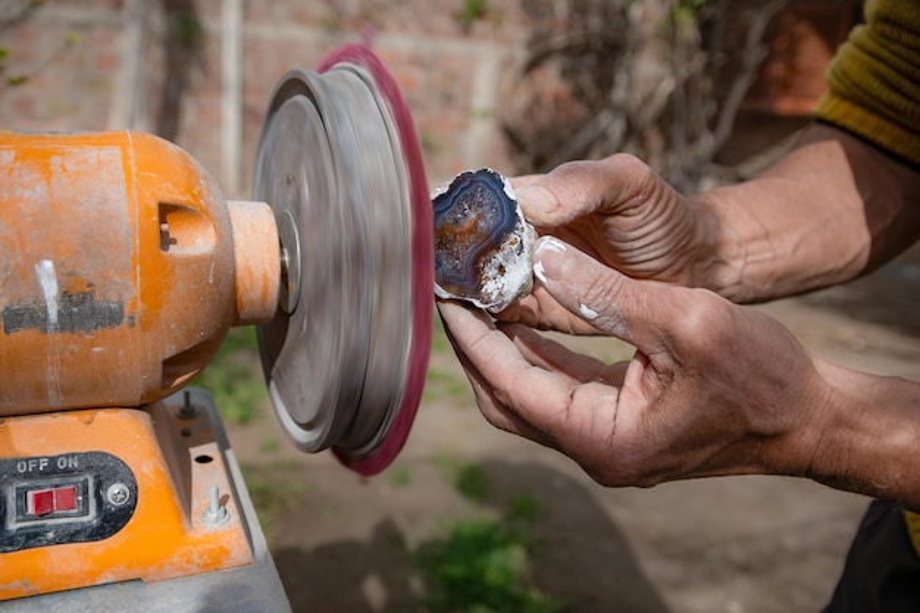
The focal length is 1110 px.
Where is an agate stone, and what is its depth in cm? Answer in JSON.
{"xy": [481, 241], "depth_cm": 55.3}
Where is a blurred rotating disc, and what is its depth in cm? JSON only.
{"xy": [347, 260], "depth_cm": 49.3}
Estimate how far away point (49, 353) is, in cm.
47.0
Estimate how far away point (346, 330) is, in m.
0.498
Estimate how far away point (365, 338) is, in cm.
49.3
